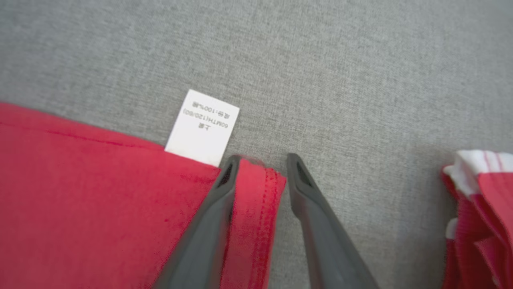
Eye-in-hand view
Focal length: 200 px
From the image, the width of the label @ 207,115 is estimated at 1 inch.
